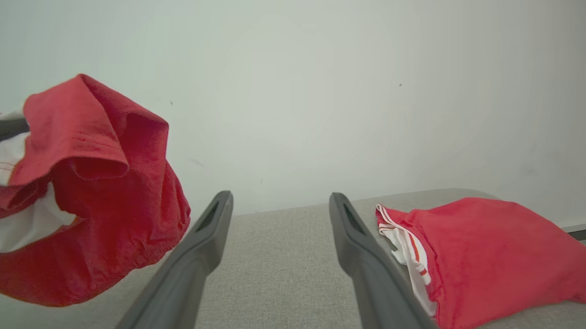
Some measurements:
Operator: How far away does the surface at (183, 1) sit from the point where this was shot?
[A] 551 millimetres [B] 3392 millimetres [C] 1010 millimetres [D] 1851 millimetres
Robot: [A] 551 millimetres
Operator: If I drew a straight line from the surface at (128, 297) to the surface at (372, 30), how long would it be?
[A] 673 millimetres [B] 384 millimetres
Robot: [A] 673 millimetres
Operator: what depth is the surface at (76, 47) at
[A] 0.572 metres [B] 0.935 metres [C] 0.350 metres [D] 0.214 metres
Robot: [A] 0.572 metres
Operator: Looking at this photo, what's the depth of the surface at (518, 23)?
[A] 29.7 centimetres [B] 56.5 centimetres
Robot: [B] 56.5 centimetres
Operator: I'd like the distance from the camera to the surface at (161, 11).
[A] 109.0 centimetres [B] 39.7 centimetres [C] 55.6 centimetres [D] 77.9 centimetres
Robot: [C] 55.6 centimetres
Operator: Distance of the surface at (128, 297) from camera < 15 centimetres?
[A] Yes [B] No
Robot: [B] No
